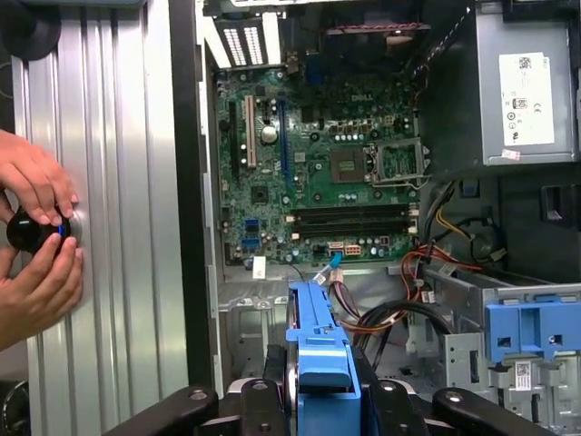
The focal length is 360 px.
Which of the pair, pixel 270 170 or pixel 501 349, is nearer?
pixel 501 349

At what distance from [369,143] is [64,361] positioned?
1.598ft

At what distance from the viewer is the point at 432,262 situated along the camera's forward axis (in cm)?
41.7

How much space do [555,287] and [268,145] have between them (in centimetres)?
32.5

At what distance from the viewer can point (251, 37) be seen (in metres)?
0.368

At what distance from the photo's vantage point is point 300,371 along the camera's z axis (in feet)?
0.373

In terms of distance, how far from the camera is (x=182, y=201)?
0.292 meters

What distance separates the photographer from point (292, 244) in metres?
0.446

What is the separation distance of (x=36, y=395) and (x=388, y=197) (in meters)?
0.525

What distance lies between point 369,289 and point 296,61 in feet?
0.960

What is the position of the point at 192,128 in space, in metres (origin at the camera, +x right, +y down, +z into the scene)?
(-0.080, -0.077, 0.292)

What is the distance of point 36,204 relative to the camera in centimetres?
41.1

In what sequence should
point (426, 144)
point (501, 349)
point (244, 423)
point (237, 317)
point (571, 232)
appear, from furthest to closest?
point (237, 317)
point (426, 144)
point (571, 232)
point (501, 349)
point (244, 423)

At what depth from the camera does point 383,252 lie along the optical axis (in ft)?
1.438

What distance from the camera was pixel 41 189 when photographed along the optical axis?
1.365ft

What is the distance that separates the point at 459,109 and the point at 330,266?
0.668ft

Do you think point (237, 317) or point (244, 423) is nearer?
point (244, 423)

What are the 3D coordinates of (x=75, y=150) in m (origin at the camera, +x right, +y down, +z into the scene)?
(-0.283, -0.095, 0.468)

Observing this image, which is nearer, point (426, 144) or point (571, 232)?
point (571, 232)

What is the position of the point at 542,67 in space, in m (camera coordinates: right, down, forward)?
(0.215, -0.132, 0.302)

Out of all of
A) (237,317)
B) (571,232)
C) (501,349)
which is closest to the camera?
(501,349)

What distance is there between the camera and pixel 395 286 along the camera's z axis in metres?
0.458

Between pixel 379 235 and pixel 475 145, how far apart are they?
16.2 centimetres
